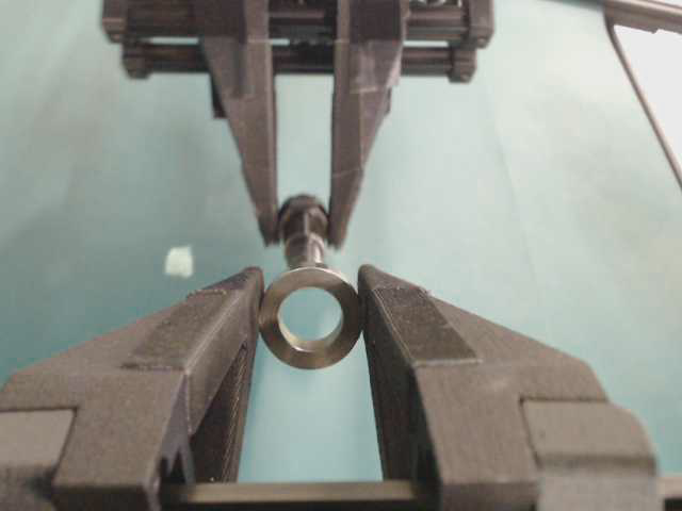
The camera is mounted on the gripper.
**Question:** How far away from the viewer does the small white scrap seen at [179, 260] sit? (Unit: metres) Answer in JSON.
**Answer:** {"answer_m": 0.318}

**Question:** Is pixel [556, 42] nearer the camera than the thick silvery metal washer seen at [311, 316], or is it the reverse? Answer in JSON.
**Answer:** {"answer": "thick silvery metal washer seen at [311, 316]"}

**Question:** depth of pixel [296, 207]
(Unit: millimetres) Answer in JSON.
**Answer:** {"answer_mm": 214}

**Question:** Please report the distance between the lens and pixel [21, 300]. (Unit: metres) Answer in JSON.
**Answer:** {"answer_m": 0.286}

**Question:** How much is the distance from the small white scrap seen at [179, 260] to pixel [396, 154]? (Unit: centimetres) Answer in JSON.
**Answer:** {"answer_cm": 15.1}

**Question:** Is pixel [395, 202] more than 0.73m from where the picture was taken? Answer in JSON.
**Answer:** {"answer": false}

